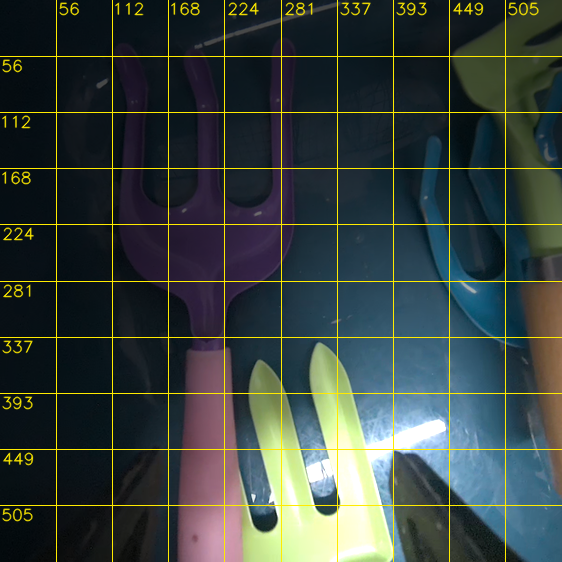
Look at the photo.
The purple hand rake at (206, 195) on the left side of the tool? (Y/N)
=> Y
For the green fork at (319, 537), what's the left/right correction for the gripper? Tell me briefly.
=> 1.9 centimetres right, roughly.
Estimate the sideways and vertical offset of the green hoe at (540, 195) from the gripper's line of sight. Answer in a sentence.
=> Move the gripper 9.3 centimetres right and 6.5 centimetres up.
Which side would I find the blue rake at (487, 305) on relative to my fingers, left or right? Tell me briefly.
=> Right!
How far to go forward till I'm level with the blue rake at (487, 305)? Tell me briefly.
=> About 5.4 centimetres along the axis.
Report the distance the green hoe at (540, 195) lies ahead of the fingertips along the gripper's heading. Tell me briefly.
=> 4.9 centimetres.
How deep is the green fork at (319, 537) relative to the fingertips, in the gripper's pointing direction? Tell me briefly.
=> 1.0 centimetres from the fingertips.
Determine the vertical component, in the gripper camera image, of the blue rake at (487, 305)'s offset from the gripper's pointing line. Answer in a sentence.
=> That's 2.1 centimetres up, gripper frame.
